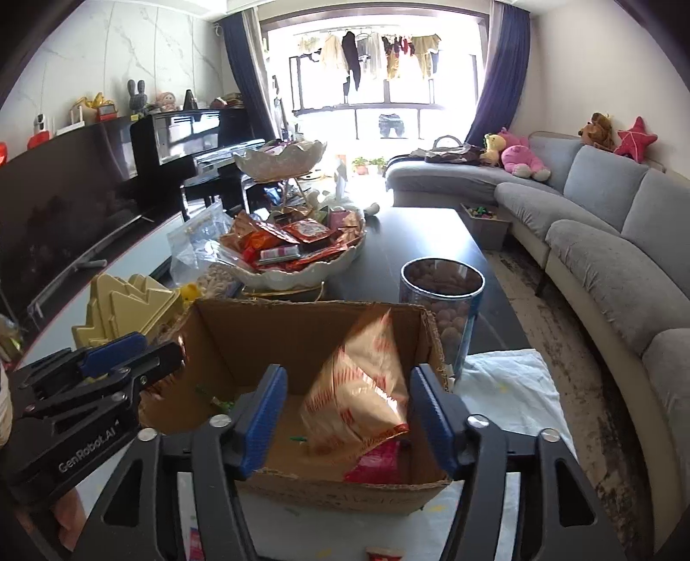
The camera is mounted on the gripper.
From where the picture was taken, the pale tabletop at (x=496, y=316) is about 42.6 cm away.
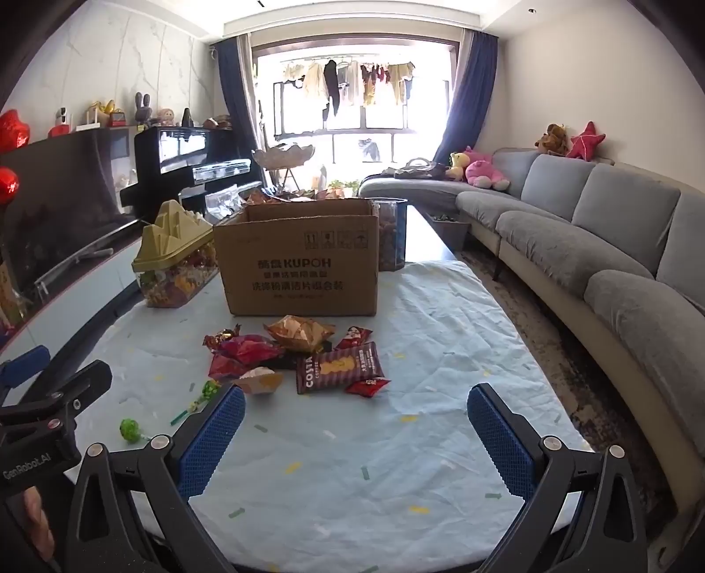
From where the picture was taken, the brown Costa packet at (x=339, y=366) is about 28.5 cm away.
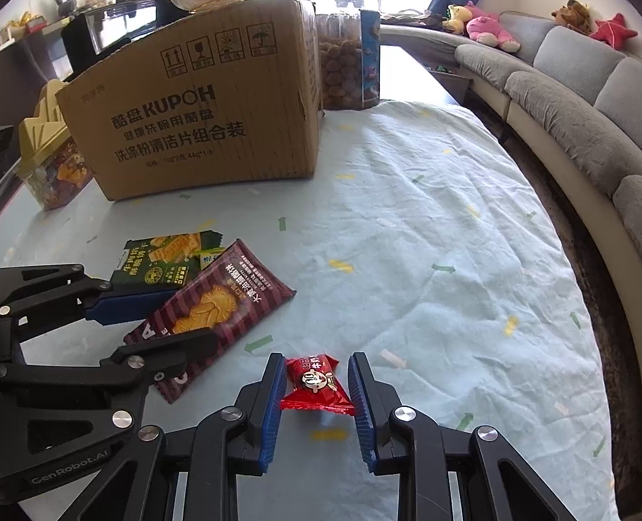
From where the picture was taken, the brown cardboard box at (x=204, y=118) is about 17.9 cm away.
